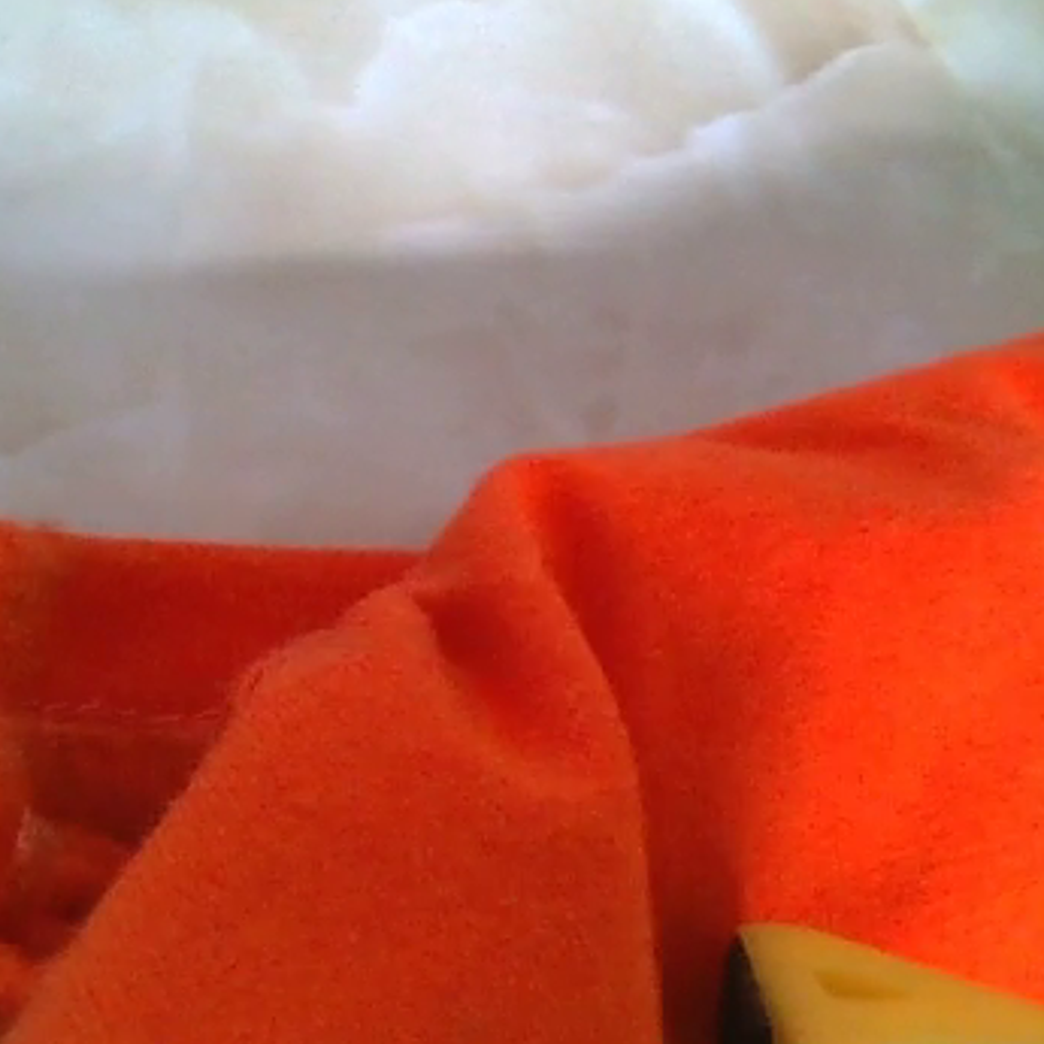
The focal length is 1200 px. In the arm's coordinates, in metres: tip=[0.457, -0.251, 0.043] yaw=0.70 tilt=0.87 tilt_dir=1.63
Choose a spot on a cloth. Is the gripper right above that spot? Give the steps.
Cloth: pixel (334, 879)
Going straight down, the gripper lands at: (556, 977)
Gap right in the picture: about -0.028 m
Gap up in the picture: about 0.010 m
Picture right, in the arm's axes = (cos(yaw), sin(yaw)) = (cos(0.70), sin(0.70)) = (0.765, 0.644)
Picture up, in the arm's axes = (-sin(yaw), cos(yaw)) = (-0.644, 0.765)
Move = gap right * picture right + gap up * picture up = -0.028 * (0.765, 0.644) + 0.010 * (-0.644, 0.765) = (-0.028, -0.010) m
Goal = tip + move = (0.457, -0.251) + (-0.028, -0.010) = (0.429, -0.261) m
Distance to move = sqrt((-0.028)^2 + (-0.010)^2) = 0.030 m
Lined up (within 0.02 m)? 0.030 >= 0.02, so no
